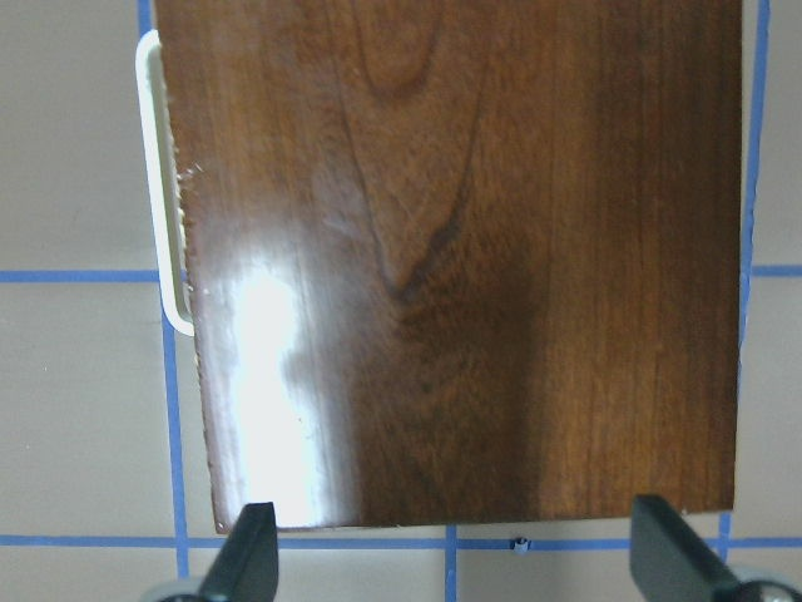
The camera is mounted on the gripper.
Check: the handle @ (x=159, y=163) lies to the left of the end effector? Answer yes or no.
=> yes
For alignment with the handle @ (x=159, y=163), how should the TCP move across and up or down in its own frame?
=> Shift 160mm to the left and 119mm up.
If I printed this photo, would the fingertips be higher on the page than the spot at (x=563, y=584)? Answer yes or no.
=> Yes.
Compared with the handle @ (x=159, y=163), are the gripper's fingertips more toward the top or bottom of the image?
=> The gripper's fingertips are nearer the bottom of the image than the handle @ (x=159, y=163).
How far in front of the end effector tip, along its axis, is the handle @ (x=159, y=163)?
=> Around 201mm to go.
